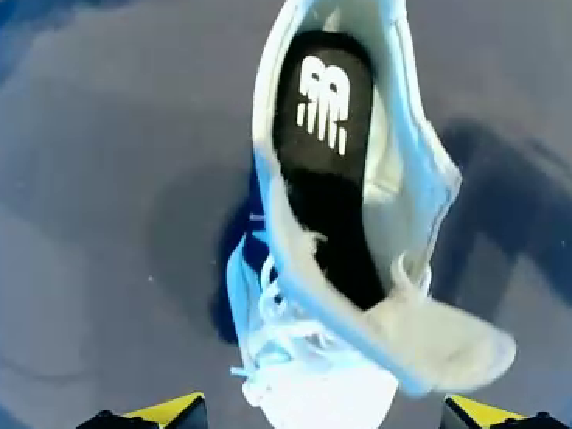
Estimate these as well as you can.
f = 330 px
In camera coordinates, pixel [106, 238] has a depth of 0.220 meters.
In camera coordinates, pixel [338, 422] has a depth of 0.152 meters.
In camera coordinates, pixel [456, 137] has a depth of 0.225 meters.
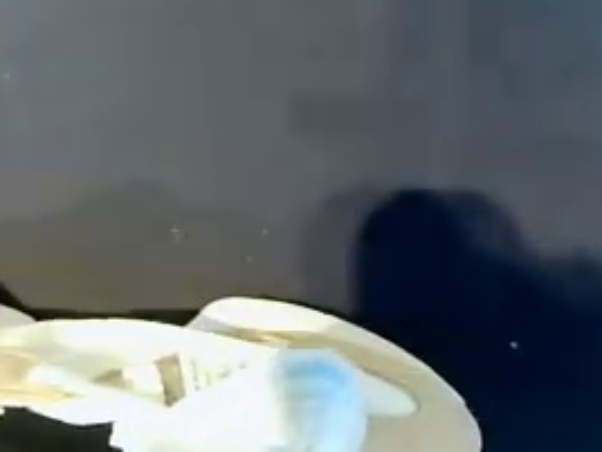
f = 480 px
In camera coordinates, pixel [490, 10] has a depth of 0.192 meters.
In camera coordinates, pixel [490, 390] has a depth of 0.179 meters.
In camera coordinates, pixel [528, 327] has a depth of 0.179 meters.
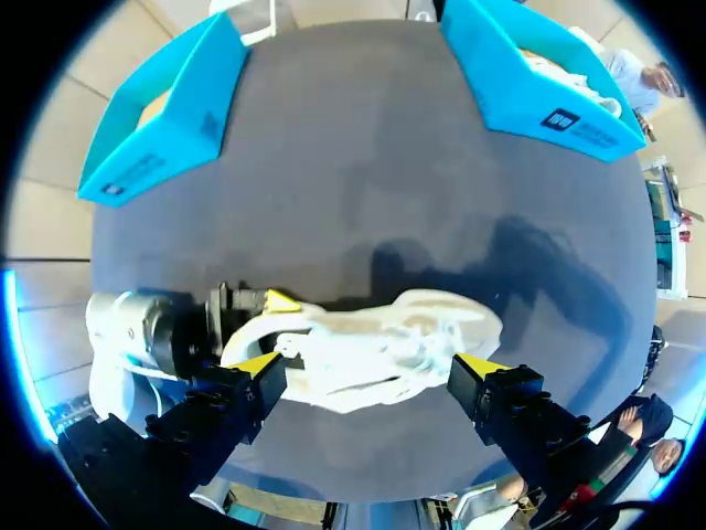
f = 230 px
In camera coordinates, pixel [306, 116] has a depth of 0.270 meters.
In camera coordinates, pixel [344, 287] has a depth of 0.273 meters.
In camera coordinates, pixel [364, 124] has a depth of 0.269 meters.
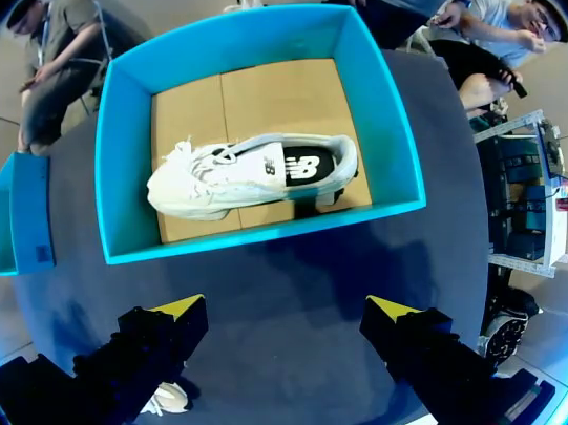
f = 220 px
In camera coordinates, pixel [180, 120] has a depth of 0.334 meters.
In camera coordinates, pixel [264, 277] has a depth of 0.338 meters.
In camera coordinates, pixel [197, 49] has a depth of 0.255 meters.
